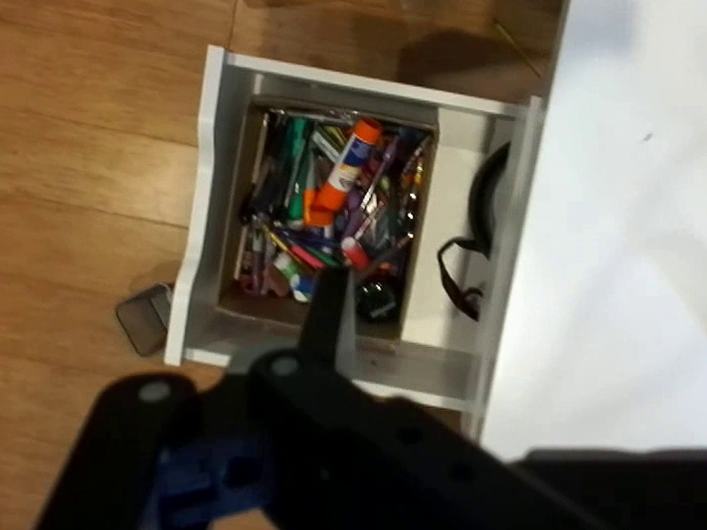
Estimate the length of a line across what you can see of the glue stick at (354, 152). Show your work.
Real span ≈ 11.0 cm
Opposite edges: (324, 209), (373, 120)
Span in the image = √((373 − 324)² + (209 − 120)²) = 102 px
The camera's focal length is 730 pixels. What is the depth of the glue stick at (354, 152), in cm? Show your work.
Depth = focal length × real span / span in the image = 730 × 11.0 / 102 = 78.7 cm
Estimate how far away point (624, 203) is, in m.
0.456
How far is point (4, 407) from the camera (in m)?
1.270
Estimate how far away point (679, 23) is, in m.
0.442
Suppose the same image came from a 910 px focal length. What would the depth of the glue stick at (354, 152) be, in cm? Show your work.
Depth = focal length × real span / span in the image = 910 × 11.0 / 102 = 98.1 cm
